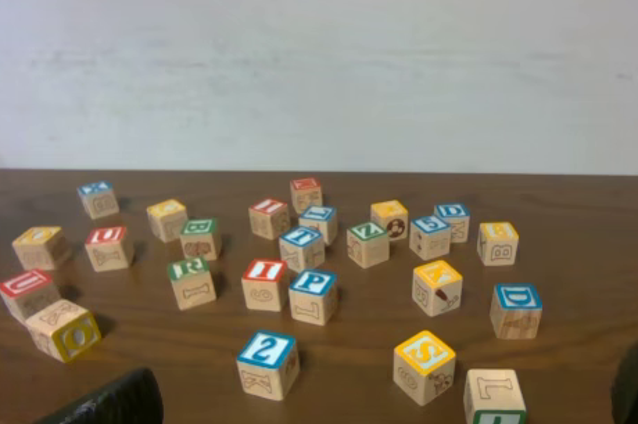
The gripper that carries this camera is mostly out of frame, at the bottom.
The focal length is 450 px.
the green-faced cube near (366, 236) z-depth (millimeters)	411
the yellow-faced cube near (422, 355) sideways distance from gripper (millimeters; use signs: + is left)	-24
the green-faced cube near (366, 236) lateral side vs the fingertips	left
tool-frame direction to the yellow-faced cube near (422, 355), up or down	down
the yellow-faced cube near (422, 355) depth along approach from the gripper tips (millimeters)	155
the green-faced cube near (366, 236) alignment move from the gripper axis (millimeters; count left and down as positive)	(17, 95)
